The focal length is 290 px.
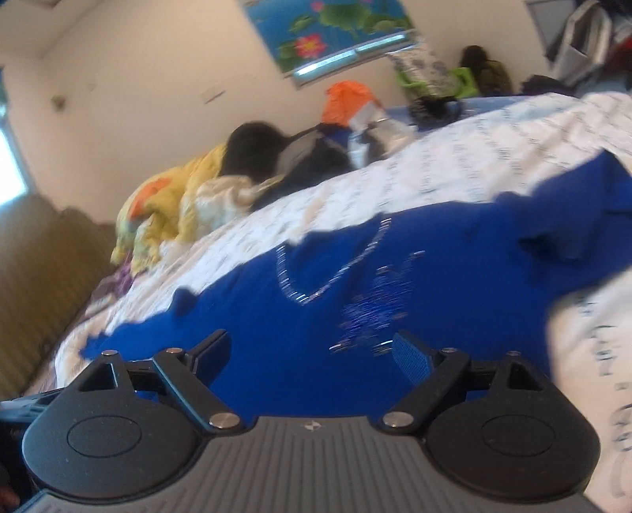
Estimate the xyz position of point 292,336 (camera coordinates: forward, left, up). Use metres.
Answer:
(0.267, 0.019, -0.068)

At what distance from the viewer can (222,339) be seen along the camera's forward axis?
0.398 feet

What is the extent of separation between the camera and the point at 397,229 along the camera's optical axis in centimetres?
32.8

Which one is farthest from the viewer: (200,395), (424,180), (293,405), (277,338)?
(424,180)

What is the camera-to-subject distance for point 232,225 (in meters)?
0.79

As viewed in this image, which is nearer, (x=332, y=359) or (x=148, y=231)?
(x=332, y=359)

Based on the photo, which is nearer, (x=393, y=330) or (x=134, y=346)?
(x=393, y=330)

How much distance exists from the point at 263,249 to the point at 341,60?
2.09 m

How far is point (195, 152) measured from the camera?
78.91 inches

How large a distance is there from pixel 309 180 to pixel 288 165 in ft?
0.89

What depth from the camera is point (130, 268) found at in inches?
38.05

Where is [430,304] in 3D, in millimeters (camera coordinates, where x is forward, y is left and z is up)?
(211, -90, -32)

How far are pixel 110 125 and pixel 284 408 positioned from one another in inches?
100.66

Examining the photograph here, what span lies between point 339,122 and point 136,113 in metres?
1.66

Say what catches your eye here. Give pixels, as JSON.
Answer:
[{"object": "wooden headboard", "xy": [36, 276]}]

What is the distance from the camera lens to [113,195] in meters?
1.98

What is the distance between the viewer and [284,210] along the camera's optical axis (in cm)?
65.0

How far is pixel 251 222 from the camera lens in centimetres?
71.9
